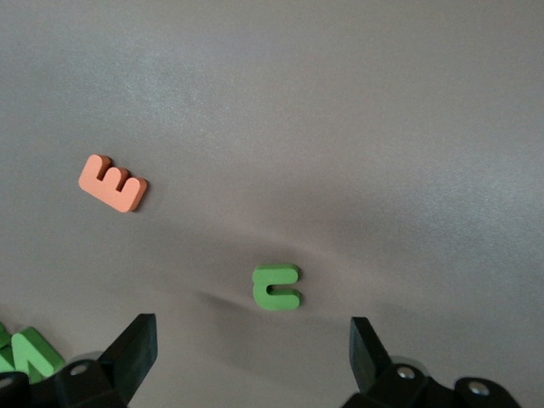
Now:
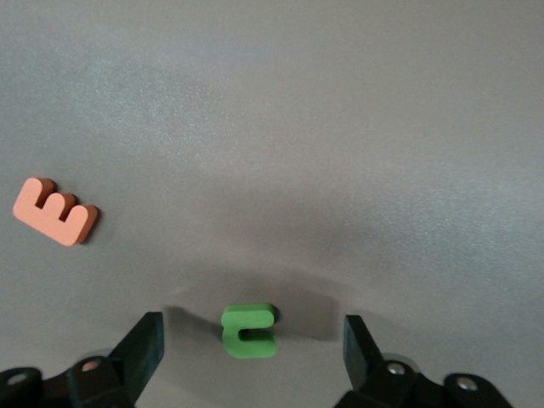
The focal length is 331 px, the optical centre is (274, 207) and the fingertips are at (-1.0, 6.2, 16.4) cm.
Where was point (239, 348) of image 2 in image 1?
[267, 301]
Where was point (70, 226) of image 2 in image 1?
[125, 195]
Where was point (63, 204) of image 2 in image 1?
[119, 177]
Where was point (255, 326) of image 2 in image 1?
[281, 282]
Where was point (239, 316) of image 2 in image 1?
[267, 273]
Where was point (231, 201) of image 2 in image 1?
[255, 183]
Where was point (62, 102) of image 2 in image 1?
[117, 89]
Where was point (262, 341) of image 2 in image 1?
[287, 295]
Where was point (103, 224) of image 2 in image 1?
[151, 195]
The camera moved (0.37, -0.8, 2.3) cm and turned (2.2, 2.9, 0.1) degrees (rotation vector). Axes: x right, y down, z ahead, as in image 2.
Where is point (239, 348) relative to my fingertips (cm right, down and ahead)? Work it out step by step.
Match in image 1: (267, 301)
Lens distortion: small
Without the rotation = (267, 301) rotated by (-2.2, -2.9, -0.1) degrees = (250, 315)
Parallax in y = 315 − 348 = -33 px
Pixels from centre = 315 − 207 = 108 px
Depth = (focal length × move down − pixels from centre × move ahead) ÷ parallax = (331 × (-0.8) − 108 × 2.3) ÷ (-33) = (-264.8 − 248.4) ÷ (-33) = -513.2 ÷ (-33) = 15.6 cm
Right of the camera = (x − centre x) × depth ÷ focal length = (239 − 274) × 15.6 ÷ 331 = -1.6 cm
Down from the camera = (y − centre y) × depth ÷ focal length = (348 − 207) × 15.6 ÷ 331 = 6.6 cm
Offset = (right, down, depth) − fingertips = (-1.6, 6.6, 15.6) − (-1.0, 6.2, 16.4) = (-0.6, 0.4, -0.8) cm
Between the fingers? yes
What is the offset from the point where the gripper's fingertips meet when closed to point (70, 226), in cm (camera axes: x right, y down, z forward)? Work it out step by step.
Match in image 1: (125, 195)
Lens distortion: small
Without the rotation = (125, 195) rotated by (-2.2, -2.9, -0.1) degrees = (104, 208)
Parallax in x = 104 − 70 = 34 px
Pixels from centre = 104 − 274 = -170 px
Depth = (focal length × move right − pixels from centre × move ahead) ÷ parallax = (331 × 0.37 − (-170) × 2.3) ÷ 34 = (122.47 − (-391)) ÷ 34 = 513.47 ÷ 34 = 15.1 cm
Right of the camera = (x − centre x) × depth ÷ focal length = (70 − 274) × 15.1 ÷ 331 = -9.3 cm
Down from the camera = (y − centre y) × depth ÷ focal length = (226 − 207) × 15.1 ÷ 331 = 0.9 cm
Offset = (right, down, depth) − fingertips = (-9.3, 0.9, 15.1) − (-1.0, 6.2, 16.4) = (-8.3, -5.3, -1.3) cm
Between the fingers? no
